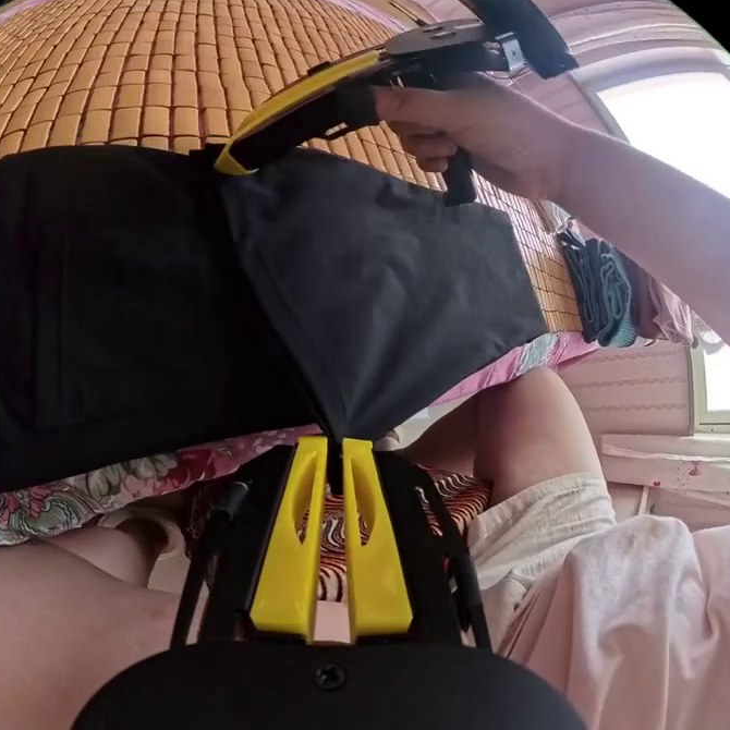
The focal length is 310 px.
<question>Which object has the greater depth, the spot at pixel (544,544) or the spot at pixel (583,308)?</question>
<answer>The spot at pixel (583,308).</answer>
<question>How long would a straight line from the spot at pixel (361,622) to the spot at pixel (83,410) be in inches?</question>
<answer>Around 5.7 inches.</answer>
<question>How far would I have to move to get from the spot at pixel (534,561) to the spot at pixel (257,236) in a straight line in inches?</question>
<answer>Around 12.1 inches.</answer>
